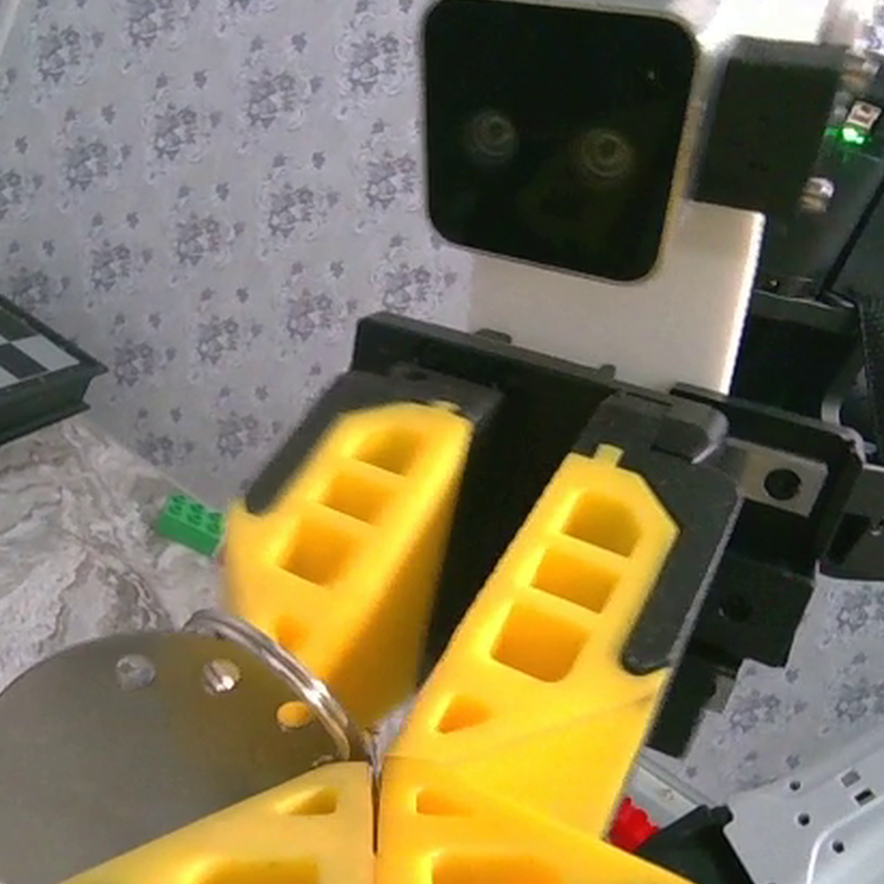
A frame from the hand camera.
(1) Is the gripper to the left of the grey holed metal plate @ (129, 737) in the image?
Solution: no
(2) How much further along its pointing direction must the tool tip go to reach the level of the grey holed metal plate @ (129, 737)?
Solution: ~1.2 centimetres
